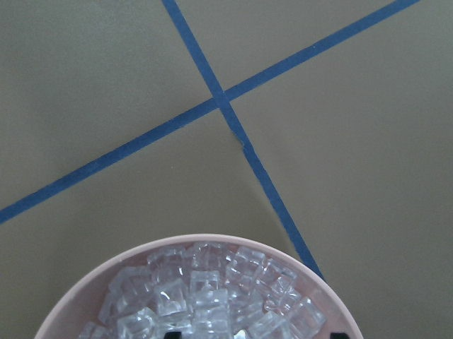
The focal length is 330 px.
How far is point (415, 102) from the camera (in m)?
0.293
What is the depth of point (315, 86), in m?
0.286
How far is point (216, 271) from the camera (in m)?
0.229
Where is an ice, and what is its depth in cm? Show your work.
Position in the image: (137, 325)
Opposite edges: (117, 323), (155, 323)
Span in the image = 155 − 117 = 38 px
Actual span ≈ 2.6 cm
Distance from the camera = focal length × actual span ÷ span in the image = 330 × 2.6 ÷ 38 = 22.6 cm
